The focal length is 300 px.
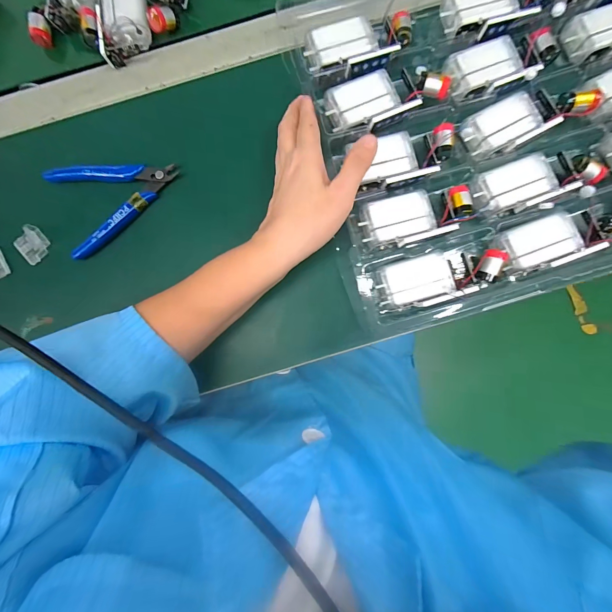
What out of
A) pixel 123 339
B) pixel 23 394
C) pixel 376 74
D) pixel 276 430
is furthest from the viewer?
pixel 376 74

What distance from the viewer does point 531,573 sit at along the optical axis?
17.4 centimetres

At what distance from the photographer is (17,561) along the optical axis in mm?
127

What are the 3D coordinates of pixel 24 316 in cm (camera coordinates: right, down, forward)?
(-26.8, 1.0, 28.7)

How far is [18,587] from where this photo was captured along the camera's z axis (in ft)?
0.395

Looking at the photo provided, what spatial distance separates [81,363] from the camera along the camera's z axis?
0.195m

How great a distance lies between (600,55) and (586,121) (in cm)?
5.8

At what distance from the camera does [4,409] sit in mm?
164

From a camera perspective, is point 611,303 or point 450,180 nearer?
point 450,180

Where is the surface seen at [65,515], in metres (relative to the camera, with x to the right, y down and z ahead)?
(-0.116, 0.102, 0.146)

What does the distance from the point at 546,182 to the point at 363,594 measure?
13.00 inches

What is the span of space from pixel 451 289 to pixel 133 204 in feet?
0.974

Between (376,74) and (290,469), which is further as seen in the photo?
(376,74)

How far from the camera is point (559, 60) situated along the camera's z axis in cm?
27.9

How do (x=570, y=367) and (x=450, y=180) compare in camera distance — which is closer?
(x=450, y=180)

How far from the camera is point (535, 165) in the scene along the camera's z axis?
26.1cm

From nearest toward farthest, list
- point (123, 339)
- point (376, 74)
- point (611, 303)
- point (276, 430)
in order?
point (123, 339), point (276, 430), point (376, 74), point (611, 303)

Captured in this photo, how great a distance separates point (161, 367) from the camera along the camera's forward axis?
21.4cm

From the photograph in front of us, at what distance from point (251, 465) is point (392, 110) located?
0.995 feet

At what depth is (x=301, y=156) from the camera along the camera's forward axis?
222 mm

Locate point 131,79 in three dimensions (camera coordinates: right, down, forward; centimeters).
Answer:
(-17.2, -22.4, 29.7)

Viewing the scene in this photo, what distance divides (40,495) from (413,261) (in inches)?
11.06

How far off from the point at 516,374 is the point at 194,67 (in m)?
1.420
